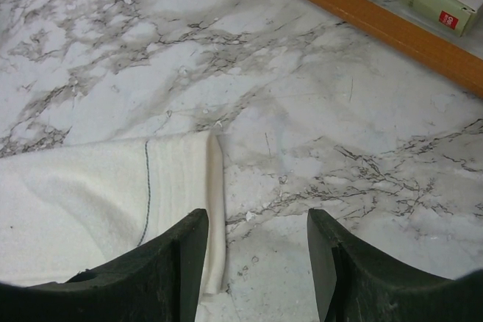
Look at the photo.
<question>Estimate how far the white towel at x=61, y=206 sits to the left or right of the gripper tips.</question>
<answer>Left 224 millimeters.</answer>
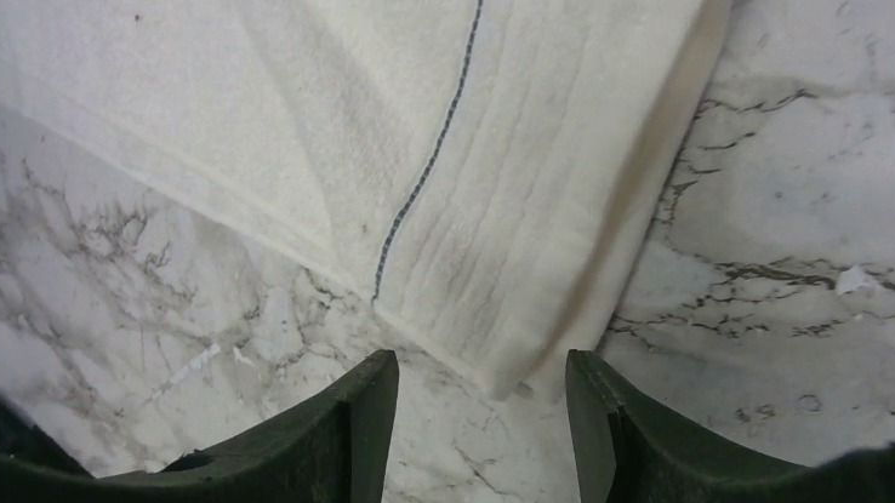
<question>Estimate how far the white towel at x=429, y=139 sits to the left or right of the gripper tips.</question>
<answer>Left 21 millimeters.</answer>
